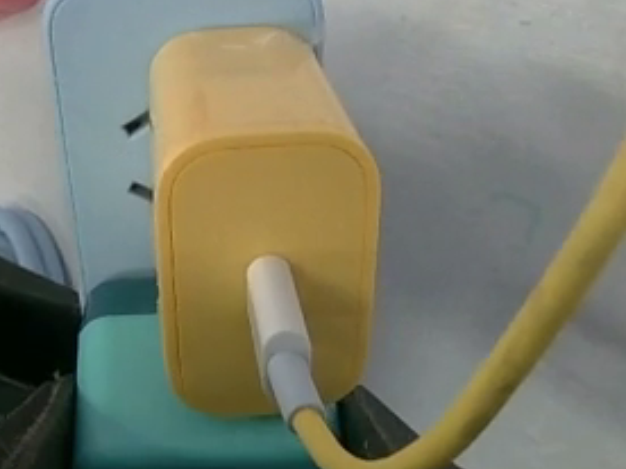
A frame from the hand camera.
- viewer distance to the spot at pixel 128,397 (meters): 0.129
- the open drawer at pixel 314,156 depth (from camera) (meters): can't see any open drawer
- depth of the yellow plug at pixel 257,218 (meters): 0.112
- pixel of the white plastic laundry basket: not visible
- the spot at pixel 416,139 observed depth (meters): 0.220
